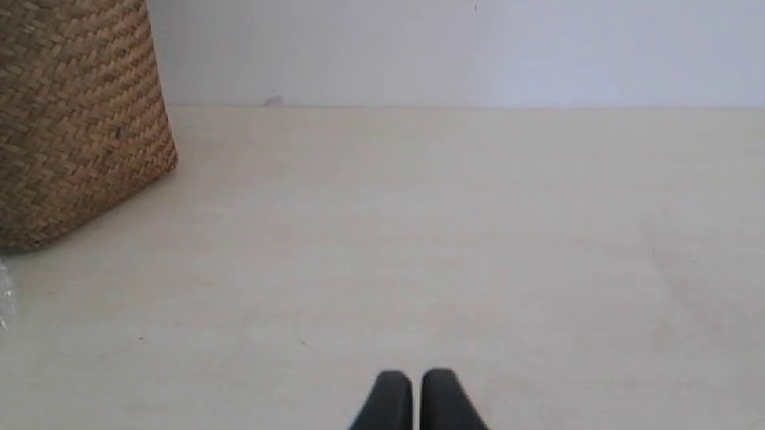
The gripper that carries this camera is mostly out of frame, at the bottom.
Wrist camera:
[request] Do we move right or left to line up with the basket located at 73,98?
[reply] Left
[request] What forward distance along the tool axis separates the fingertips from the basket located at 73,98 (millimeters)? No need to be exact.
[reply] Approximately 352mm
